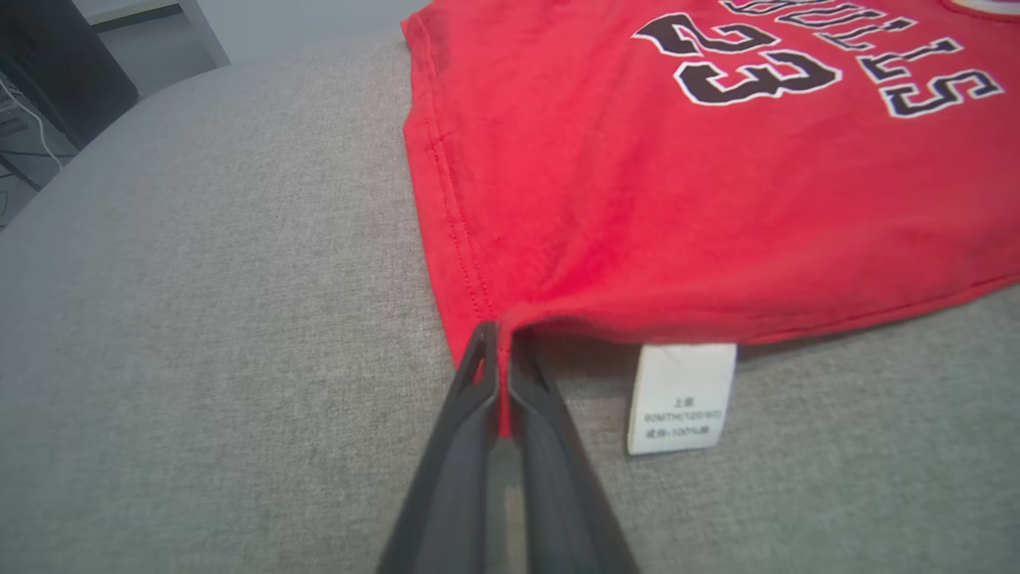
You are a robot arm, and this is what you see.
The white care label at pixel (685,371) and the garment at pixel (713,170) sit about 10 centimetres from each other.
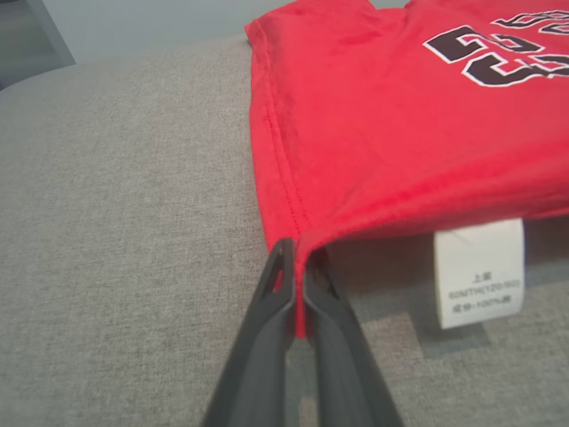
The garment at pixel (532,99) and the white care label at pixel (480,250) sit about 10 centimetres from each other.
